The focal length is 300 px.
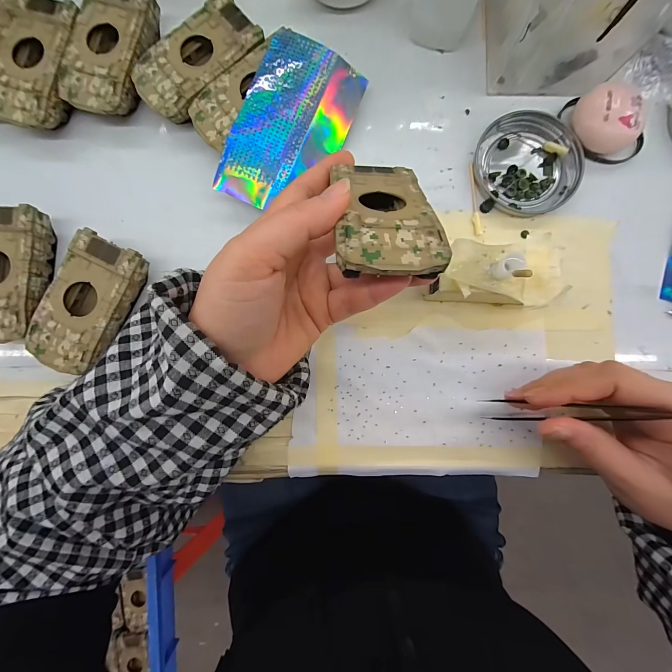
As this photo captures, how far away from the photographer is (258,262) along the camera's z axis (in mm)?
123

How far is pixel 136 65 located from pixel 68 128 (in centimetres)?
8.0

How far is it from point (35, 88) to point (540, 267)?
38.2 centimetres

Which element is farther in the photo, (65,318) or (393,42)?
(393,42)

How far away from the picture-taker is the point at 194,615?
1.968 feet

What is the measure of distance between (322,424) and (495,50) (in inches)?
12.79

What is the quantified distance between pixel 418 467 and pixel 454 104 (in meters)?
0.28

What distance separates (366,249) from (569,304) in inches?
7.73

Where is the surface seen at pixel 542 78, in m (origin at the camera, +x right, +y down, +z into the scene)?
(0.158, -0.197, 0.231)

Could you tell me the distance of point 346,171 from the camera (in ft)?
0.57

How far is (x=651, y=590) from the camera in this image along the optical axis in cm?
21.9

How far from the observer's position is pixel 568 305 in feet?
0.76

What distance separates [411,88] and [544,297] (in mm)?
196

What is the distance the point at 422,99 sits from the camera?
242 mm

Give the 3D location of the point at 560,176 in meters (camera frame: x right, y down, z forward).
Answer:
(0.176, -0.125, 0.235)

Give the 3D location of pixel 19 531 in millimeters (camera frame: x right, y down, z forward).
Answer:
(-164, 102, 156)

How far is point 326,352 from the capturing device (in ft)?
0.75

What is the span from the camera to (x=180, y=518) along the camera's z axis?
0.21 meters

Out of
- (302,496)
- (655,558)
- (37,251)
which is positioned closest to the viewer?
(655,558)

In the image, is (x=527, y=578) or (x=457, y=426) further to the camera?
(x=527, y=578)

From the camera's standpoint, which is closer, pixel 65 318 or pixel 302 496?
pixel 65 318

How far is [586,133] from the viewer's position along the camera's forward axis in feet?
0.73

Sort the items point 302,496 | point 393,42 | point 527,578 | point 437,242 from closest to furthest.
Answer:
point 437,242, point 393,42, point 302,496, point 527,578
